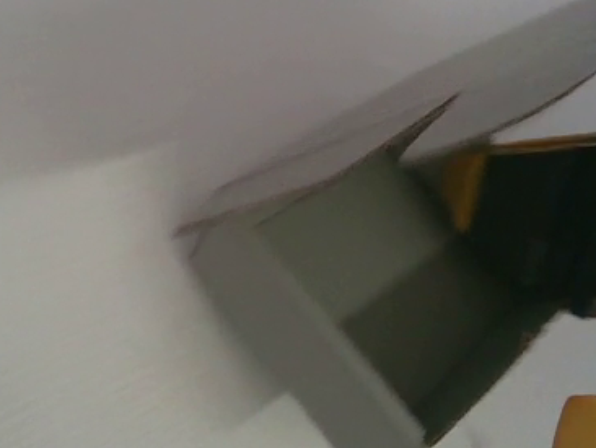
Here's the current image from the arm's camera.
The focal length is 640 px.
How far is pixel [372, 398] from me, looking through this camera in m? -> 0.227 m.
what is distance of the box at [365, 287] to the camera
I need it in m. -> 0.290 m.
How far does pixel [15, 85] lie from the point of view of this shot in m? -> 0.231 m.
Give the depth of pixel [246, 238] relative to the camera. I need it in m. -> 0.229 m.
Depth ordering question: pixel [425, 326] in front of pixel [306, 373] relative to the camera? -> No.
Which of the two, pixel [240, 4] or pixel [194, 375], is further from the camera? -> Pixel [240, 4].
